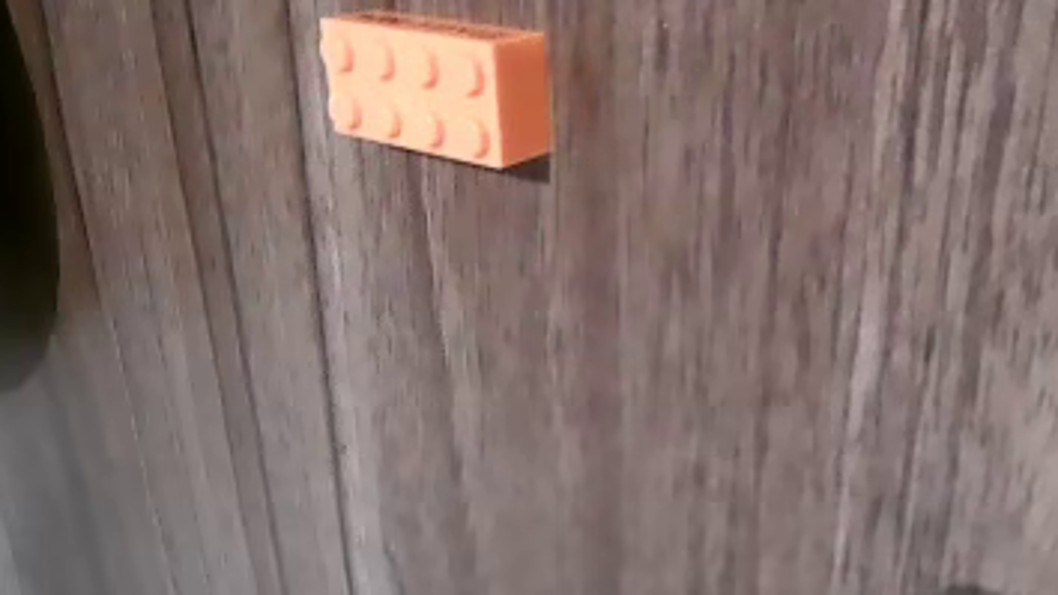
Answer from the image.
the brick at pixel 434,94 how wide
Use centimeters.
Somewhere near 1.8 cm.
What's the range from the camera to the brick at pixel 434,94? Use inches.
It's roughly 5.7 in from the lens.
